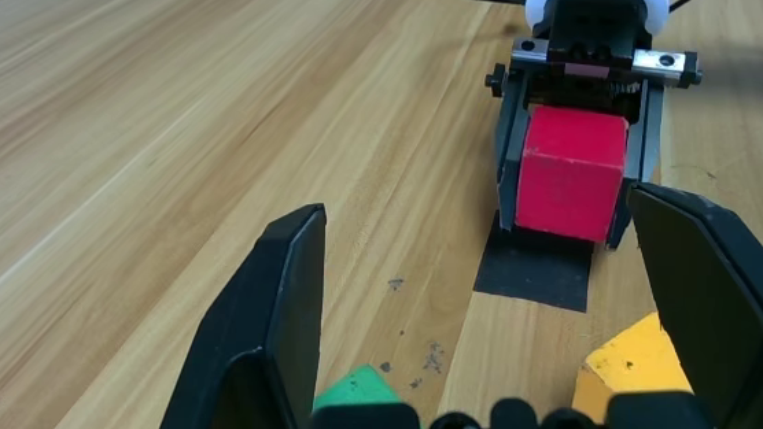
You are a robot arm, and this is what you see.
Q1. Let me know the depth of the green block at pixel [361, 387]. I need it in centimetres. Digits only.
A1. 17

Q2. Let me know the depth of the yellow block at pixel [638, 359]. I need it in centimetres. Digits only.
A2. 17

Q3. Let me know the depth of the red block at pixel [574, 147]. I need it in centimetres. Digits only.
A3. 22

Q4. How wide is the red block at pixel [574, 147] from the gripper's point of view in centimetres? Digits only.
A4. 4

Q5. Give the true size of the red block at pixel [574, 147] along its longest axis. I need it in centimetres. Digits only.
A5. 5

Q6. Quick check: how far is the yellow block at pixel [638, 359] from the green block at pixel [361, 387] in centimetres? Digits only.
A6. 9

